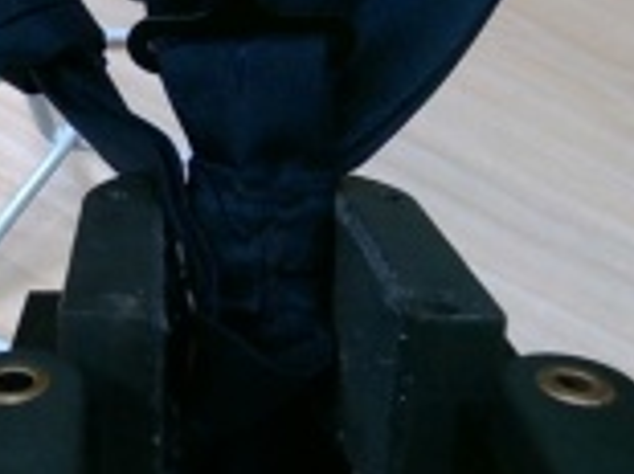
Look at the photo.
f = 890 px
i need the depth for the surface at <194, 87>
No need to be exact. 9 cm.
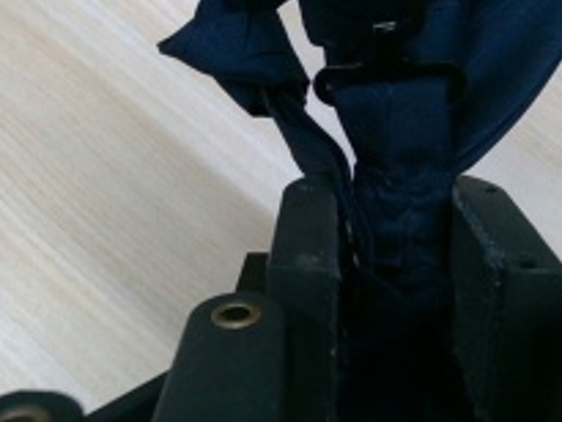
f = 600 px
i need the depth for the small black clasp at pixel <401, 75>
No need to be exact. 9 cm.
